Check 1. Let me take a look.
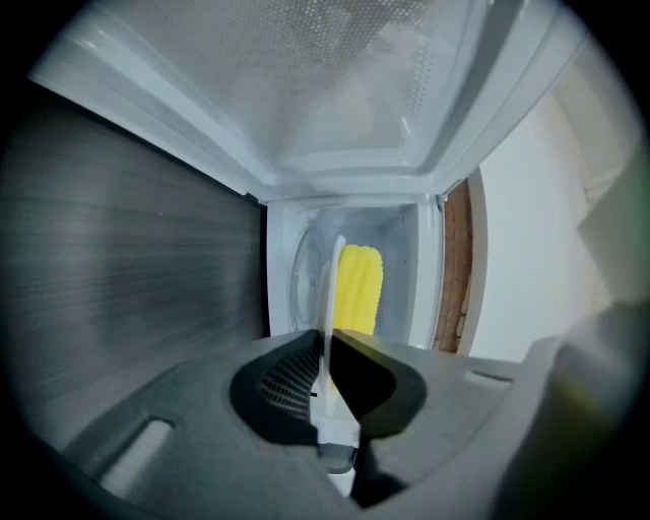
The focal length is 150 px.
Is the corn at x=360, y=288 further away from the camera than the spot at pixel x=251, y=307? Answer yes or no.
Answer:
no
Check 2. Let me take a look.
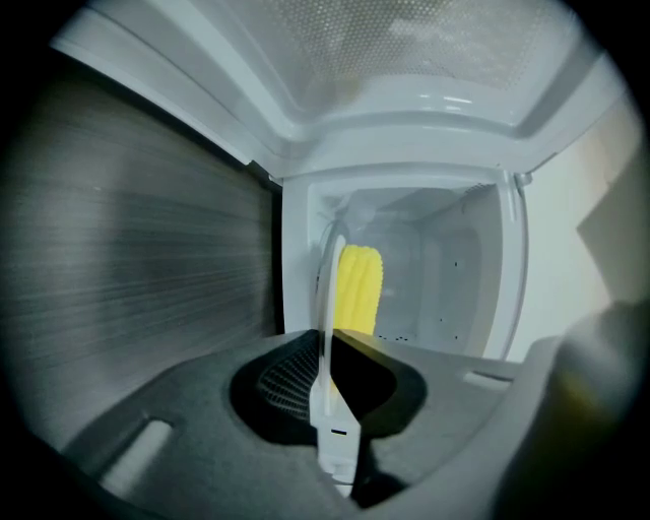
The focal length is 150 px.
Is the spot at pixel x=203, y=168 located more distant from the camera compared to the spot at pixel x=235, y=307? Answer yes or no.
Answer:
no
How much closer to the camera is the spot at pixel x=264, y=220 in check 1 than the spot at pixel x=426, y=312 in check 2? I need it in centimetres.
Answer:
6.0
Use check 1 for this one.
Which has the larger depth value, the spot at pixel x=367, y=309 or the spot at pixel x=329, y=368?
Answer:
spot at pixel x=367, y=309
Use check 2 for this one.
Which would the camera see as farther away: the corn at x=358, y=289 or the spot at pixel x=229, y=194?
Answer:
corn at x=358, y=289
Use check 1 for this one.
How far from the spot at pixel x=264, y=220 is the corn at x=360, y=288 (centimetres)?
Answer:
18.3
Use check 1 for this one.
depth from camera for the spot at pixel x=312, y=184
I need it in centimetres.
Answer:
16.0
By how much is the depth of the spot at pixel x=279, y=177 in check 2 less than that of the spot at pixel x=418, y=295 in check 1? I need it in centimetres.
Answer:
4.8
